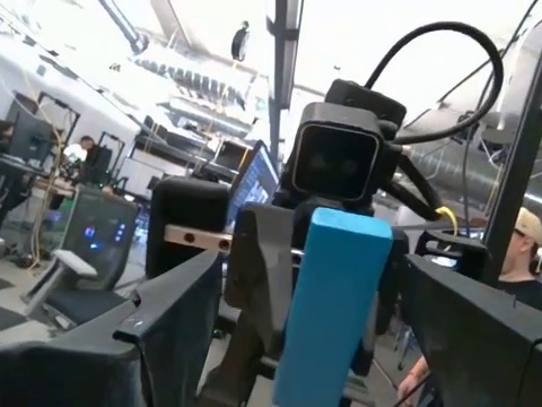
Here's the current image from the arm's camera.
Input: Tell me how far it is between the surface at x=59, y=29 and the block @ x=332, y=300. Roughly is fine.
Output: 554 cm.
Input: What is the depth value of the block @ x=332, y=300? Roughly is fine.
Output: 12 cm.
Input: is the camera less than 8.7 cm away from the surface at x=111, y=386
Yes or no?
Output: Yes.
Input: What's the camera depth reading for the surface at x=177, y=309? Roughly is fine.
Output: 7 cm.
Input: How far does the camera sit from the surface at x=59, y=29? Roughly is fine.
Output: 452 cm.
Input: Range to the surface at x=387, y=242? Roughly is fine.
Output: 11 cm.
